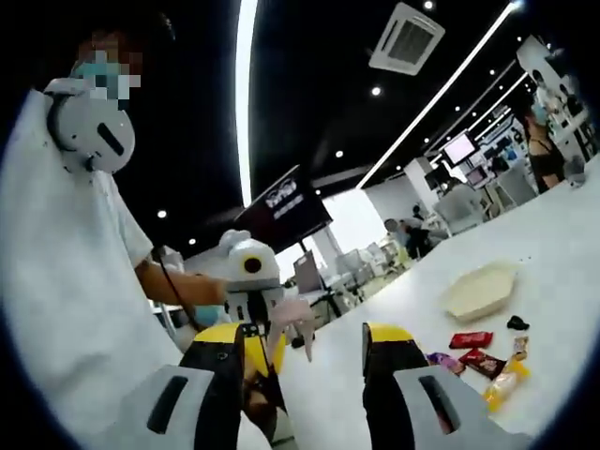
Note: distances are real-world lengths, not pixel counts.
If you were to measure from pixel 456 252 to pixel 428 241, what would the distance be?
195.1 cm

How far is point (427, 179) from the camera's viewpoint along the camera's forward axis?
11.212 feet

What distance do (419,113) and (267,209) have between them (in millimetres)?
3746

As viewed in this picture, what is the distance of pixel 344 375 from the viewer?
1.134ft

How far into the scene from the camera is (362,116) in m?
2.995

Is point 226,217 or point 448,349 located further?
point 226,217

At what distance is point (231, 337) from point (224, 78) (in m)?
2.324

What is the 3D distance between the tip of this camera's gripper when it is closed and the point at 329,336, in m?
0.618

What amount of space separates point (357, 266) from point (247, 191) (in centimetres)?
214.0

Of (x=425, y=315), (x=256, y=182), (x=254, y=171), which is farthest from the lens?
(x=256, y=182)

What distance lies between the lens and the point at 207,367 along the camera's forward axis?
0.198 ft

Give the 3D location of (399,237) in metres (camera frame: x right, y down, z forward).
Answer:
(1.401, 0.079, 2.652)

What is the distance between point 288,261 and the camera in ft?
15.889

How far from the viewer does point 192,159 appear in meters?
2.353

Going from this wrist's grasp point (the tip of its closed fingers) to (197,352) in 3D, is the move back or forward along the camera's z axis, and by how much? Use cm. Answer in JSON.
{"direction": "back", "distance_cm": 5.9}

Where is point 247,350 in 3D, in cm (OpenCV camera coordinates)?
(-5.8, 12.4, 17.6)

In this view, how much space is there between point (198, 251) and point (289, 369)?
498.8 centimetres

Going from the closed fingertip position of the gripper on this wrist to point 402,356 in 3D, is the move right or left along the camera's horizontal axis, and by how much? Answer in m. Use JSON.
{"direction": "right", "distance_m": 0.030}

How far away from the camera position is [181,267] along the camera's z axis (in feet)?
9.435

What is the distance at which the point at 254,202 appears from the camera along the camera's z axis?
1.166 meters

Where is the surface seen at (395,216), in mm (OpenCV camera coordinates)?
(2749, -484, 5505)

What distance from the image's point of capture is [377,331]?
0.087m

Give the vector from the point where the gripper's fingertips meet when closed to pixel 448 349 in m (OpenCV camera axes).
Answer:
(0.246, 0.152, 0.107)

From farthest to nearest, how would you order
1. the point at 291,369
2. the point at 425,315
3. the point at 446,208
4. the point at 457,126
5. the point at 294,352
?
the point at 457,126
the point at 446,208
the point at 294,352
the point at 291,369
the point at 425,315

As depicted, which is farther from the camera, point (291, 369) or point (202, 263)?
point (202, 263)

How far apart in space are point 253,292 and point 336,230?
5231mm

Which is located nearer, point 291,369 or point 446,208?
point 291,369
